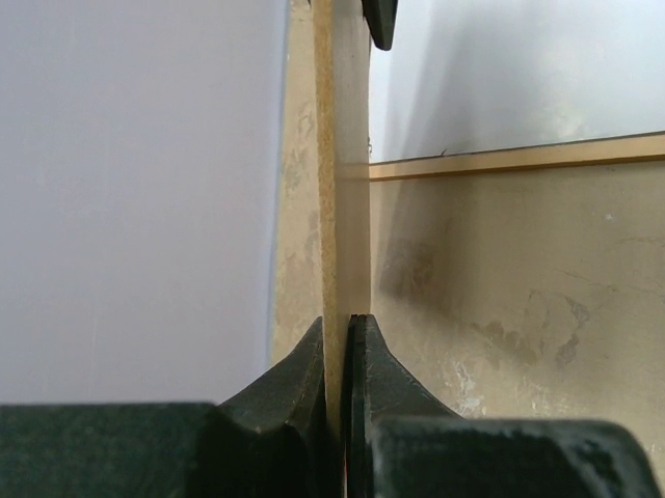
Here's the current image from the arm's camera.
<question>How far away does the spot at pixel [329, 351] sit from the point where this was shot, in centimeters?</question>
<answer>The camera is 9.6 cm from the spot at pixel [329, 351].</answer>
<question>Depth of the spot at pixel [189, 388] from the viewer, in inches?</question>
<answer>It's about 25.6 in away.</answer>
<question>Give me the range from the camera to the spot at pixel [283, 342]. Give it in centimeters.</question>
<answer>I'd say 67.9 cm.</answer>
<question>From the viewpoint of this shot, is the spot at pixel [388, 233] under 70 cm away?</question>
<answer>Yes.</answer>
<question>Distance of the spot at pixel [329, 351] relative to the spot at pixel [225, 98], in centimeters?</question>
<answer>Somewhere around 66.2 cm.</answer>
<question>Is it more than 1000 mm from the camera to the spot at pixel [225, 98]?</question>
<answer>No.</answer>
